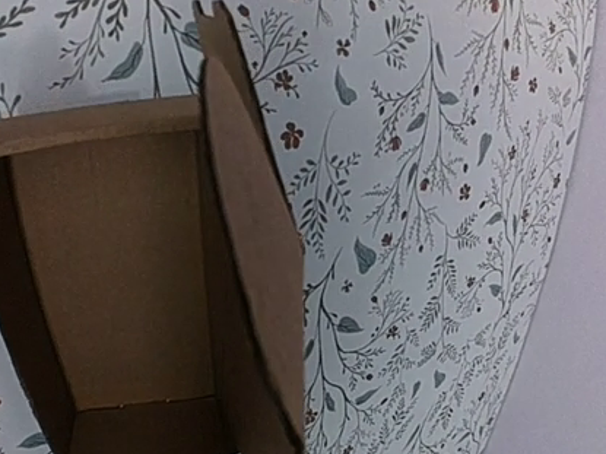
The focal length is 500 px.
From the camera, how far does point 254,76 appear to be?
0.28 meters

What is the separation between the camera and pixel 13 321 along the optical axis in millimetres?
194

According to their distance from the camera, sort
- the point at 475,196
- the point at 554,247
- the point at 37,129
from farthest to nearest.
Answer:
the point at 554,247
the point at 475,196
the point at 37,129

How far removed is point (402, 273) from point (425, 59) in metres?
0.18

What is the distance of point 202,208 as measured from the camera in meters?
0.24

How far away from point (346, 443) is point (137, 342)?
287mm

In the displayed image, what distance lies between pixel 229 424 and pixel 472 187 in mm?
310

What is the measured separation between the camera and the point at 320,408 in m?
0.42

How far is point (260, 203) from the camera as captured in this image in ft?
0.33

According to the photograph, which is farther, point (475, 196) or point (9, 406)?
point (475, 196)

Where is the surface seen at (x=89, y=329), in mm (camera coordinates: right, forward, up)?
(-113, 243, -53)

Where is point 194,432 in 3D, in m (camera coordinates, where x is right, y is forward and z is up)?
(-0.061, 0.258, -0.115)

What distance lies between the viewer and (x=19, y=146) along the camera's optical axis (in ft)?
0.50

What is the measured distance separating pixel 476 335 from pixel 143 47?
18.43 inches

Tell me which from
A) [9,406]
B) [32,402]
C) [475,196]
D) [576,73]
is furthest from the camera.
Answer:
[576,73]

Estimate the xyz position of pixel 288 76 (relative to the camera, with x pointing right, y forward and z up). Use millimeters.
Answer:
(-9, 294, 91)

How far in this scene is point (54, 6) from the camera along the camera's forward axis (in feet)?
0.67

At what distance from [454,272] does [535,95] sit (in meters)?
0.20

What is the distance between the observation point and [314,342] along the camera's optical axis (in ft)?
1.26

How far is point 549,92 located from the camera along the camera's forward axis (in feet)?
1.57

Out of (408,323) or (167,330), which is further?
(408,323)

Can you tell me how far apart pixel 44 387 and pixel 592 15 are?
64.6 centimetres

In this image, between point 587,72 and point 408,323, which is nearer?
point 408,323
